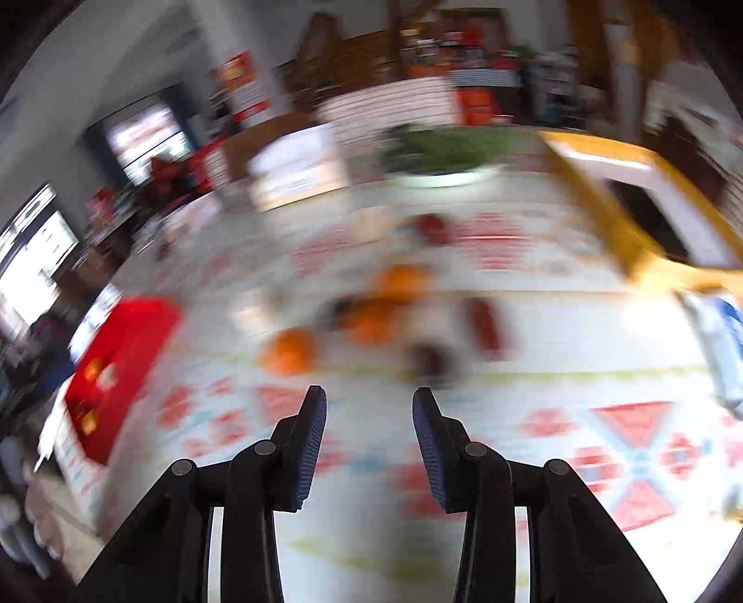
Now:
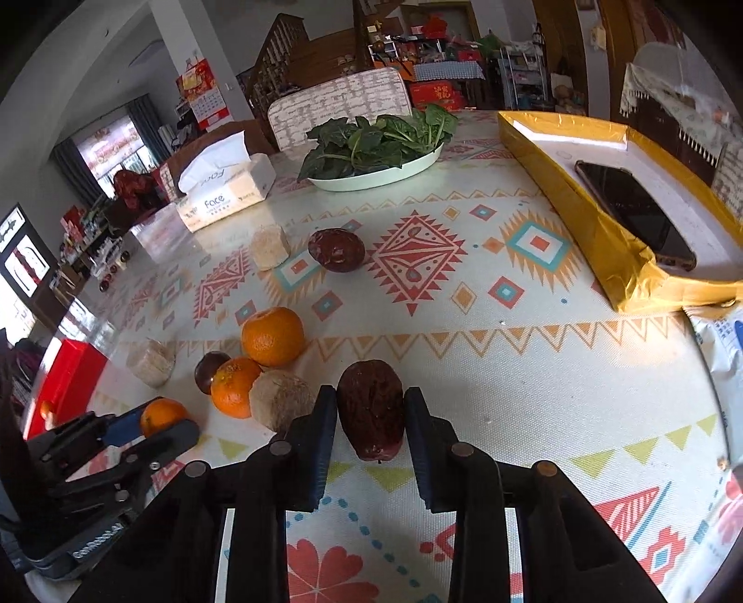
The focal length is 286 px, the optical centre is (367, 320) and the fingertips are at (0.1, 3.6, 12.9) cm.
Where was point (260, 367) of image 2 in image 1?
[393, 307]
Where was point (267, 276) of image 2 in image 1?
[371, 246]
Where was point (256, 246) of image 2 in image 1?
[356, 223]
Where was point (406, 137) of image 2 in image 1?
[477, 149]
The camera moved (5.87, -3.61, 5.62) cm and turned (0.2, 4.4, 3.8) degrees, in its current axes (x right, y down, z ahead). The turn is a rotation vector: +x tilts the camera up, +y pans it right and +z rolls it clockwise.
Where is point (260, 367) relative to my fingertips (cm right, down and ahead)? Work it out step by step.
In image 1: (393, 307)
Lens distortion: small
With the camera's turn undone = (393, 307) rotated by (-0.2, -4.4, -3.8) degrees = (370, 307)
Shift in x = 370 − 260 = 110 px
Pixels from centre = 370 − 367 = 3 px
Depth = (focal length × move right − pixels from centre × move ahead) ÷ shift = (286 × 5.87 − 3 × 5.62) ÷ 110 = (1678.82 − 16.86) ÷ 110 = 1661.96 ÷ 110 = 15.1 cm
Right of the camera ≈ -6.0 cm
Down from the camera ≈ 2.7 cm
From the fingertips = (right, down, depth) − fingertips = (-6.0, 2.7, 15.1) − (0.1, 3.6, 12.9) = (-6.1, -0.9, 2.2) cm
Between the fingers? no
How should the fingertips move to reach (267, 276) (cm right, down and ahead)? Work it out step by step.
In image 1: (371, 246)
Lens distortion: too large to triangulate
Depth ≈ 22.8 cm
Right of the camera ≈ -8.4 cm
Down from the camera ≈ -3.7 cm
From the fingertips = (right, down, depth) − fingertips = (-8.4, -3.7, 22.8) − (0.1, 3.6, 12.9) = (-8.5, -7.3, 9.9) cm
Between the fingers? no
